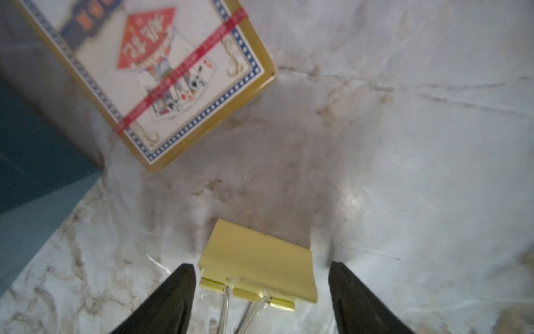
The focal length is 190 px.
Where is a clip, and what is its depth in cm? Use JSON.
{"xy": [257, 254], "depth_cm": 8.4}
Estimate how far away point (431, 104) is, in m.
0.07
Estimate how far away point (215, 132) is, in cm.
8.4
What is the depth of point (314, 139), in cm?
8.1
